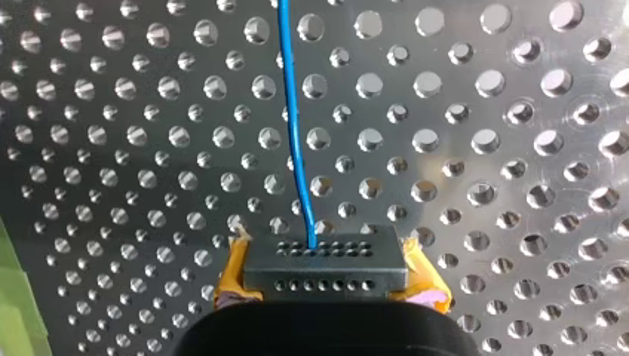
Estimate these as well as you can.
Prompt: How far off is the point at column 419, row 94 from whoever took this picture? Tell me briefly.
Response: About 0.156 m.

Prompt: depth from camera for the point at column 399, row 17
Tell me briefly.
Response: I'd say 0.147 m.

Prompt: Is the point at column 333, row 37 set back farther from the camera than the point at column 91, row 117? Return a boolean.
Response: false

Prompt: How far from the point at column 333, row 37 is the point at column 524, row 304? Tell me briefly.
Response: Just about 0.128 m.

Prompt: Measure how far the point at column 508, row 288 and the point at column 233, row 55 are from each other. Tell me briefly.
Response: About 0.140 m.

